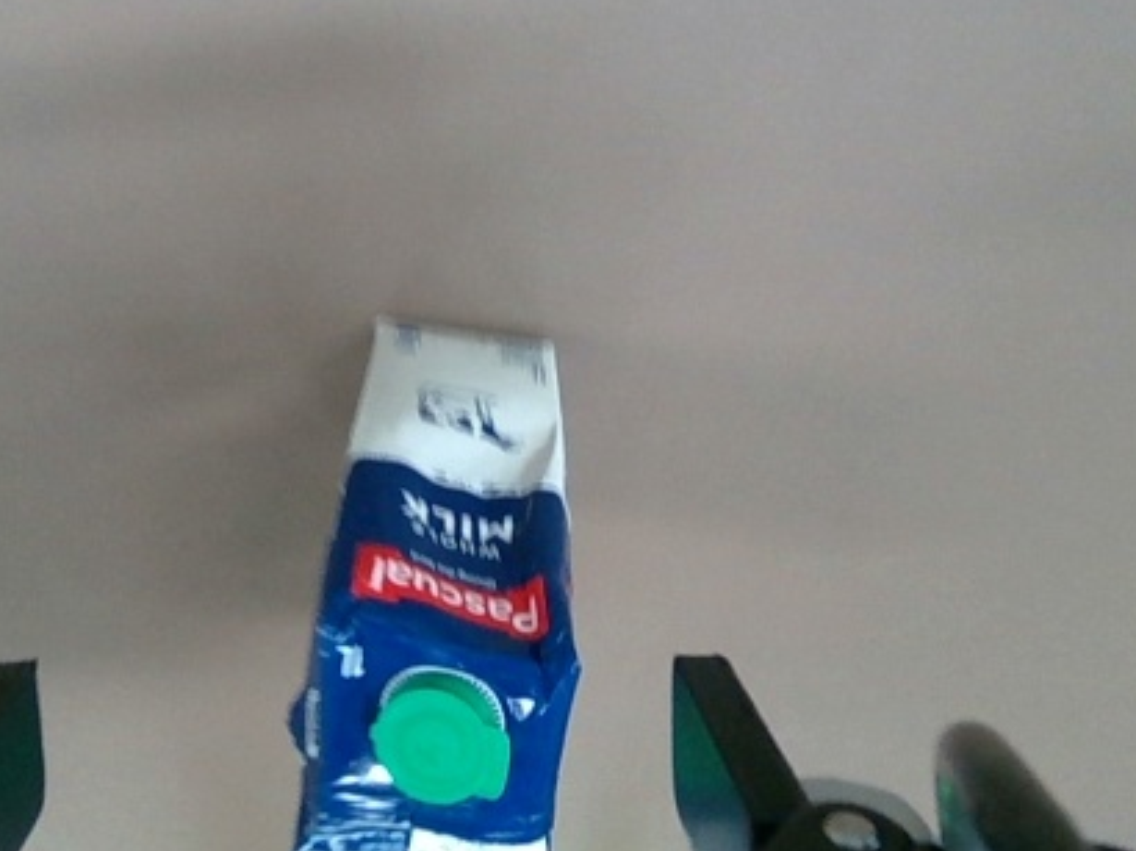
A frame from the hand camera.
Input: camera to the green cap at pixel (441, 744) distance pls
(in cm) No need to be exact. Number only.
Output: 28
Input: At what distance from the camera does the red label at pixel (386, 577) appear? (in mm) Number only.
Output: 313
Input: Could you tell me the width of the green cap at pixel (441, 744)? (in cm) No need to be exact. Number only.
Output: 4
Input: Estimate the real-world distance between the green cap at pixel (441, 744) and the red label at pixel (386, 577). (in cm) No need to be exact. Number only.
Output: 5
